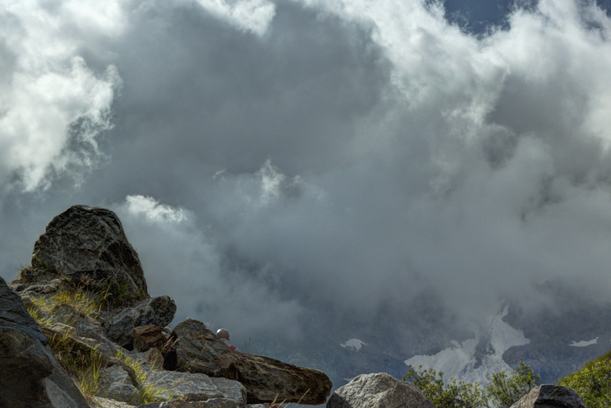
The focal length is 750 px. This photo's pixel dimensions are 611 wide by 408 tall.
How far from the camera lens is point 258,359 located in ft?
41.9

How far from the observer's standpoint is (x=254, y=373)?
41.0 ft

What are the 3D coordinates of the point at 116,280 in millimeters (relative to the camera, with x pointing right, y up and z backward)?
(-4206, -1706, -16456)

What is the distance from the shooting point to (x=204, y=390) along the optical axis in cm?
1106

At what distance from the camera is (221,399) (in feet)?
29.9

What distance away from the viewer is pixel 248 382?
12.5m

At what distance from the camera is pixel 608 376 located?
31554 mm

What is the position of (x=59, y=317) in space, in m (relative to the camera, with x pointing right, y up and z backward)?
(-4.23, -1.95, -12.65)

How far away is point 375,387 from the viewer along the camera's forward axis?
11706mm

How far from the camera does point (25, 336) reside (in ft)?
21.4

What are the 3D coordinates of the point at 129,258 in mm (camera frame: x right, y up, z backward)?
(-4070, -1285, -17166)

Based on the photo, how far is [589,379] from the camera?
32.7 metres
